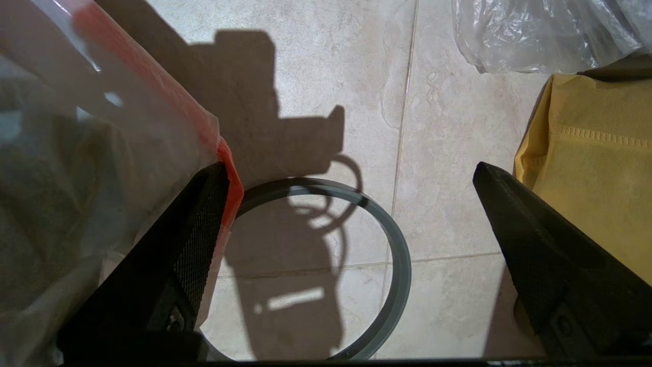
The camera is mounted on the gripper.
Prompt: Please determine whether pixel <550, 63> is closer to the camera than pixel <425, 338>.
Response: Yes

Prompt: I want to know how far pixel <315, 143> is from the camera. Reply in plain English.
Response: Depth: 326 mm.

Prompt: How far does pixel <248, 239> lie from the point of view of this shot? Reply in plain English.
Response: Depth: 344 mm.

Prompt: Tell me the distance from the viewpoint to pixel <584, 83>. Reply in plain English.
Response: Approximately 336 mm.

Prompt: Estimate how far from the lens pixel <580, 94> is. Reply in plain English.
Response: Somewhere near 329 mm.

